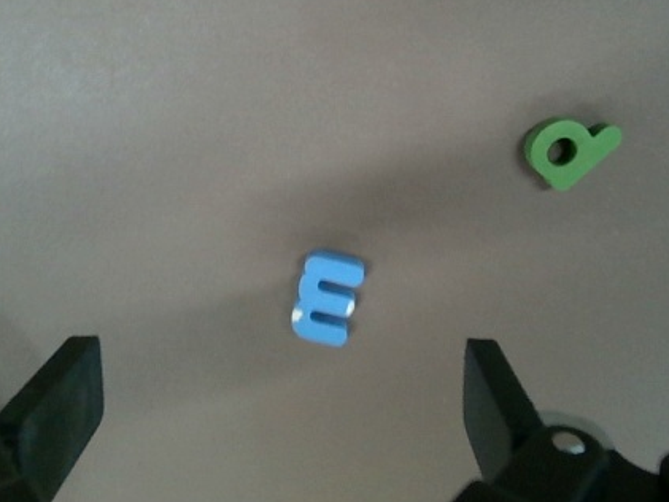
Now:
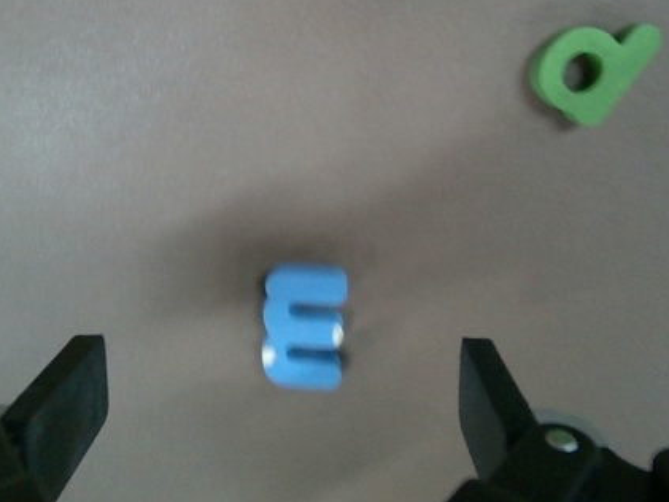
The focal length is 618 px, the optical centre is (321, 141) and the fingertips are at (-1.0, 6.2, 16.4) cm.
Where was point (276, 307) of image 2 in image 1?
[309, 280]
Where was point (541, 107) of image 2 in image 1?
[528, 170]
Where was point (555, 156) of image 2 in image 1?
[532, 207]
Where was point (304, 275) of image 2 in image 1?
[333, 261]
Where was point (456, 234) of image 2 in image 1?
[451, 250]
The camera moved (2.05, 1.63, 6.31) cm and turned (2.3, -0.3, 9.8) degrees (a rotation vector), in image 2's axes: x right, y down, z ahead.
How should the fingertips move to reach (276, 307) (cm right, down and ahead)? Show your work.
Match in image 1: (309, 280)
Lens distortion: small
Corrected for the turn = (309, 280) rotated by (-2.3, 0.3, -9.8) degrees = (338, 306)
Disparity in x = 338 − 276 = 62 px
Pixels from centre = 338 − 321 = 17 px
Depth = (focal length × move right − pixels from centre × move ahead) ÷ disparity = (618 × 2.05 − 17 × 6.31) ÷ 62 = (1266.9 − 107.27) ÷ 62 = 1159.63 ÷ 62 = 18.7 cm
Right of the camera = (x − centre x) × depth ÷ focal length = (276 − 321) × 18.7 ÷ 618 = -1.4 cm
Down from the camera = (y − centre y) × depth ÷ focal length = (307 − 141) × 18.7 ÷ 618 = 5.0 cm
From the fingertips = (right, down, depth) − fingertips = (-1.4, 5.0, 18.7) − (-1.0, 6.2, 16.4) = (-0.4, -1.2, 2.3) cm
Would the fingertips close on that exact spot? no
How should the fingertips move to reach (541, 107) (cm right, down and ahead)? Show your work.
Match in image 1: (528, 170)
Lens distortion: small
Corrected for the turn = (528, 170) rotated by (-2.3, 0.3, -9.8) degrees = (536, 159)
Disparity in y = 159 − 107 = 52 px
Pixels from centre = 159 − 141 = 18 px
Depth = (focal length × move down − pixels from centre × move ahead) ÷ disparity = (618 × 1.63 − 18 × 6.31) ÷ 52 = (1007.34 − 113.58) ÷ 52 = 893.76 ÷ 52 = 17.2 cm
Right of the camera = (x − centre x) × depth ÷ focal length = (541 − 321) × 17.2 ÷ 618 = 6.1 cm
Down from the camera = (y − centre y) × depth ÷ focal length = (107 − 141) × 17.2 ÷ 618 = -0.9 cm
From the fingertips = (right, down, depth) − fingertips = (6.1, -0.9, 17.2) − (-1.0, 6.2, 16.4) = (7.1, -7.1, 0.8) cm
Would the fingertips close on that exact spot? no
